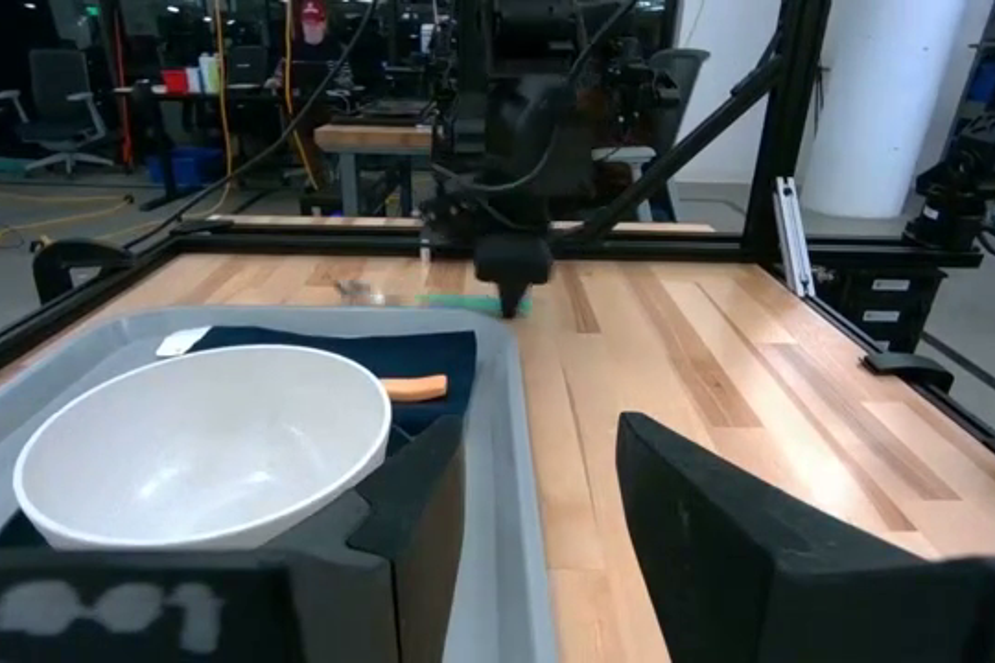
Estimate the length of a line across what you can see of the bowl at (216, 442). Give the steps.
Real size ~ 14.6 cm
Edges: (24, 447), (384, 447)
Size in pixels = 384 - 24 = 360 px
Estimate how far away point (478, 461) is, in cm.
37.7
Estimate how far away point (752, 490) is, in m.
0.075
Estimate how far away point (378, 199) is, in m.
2.340
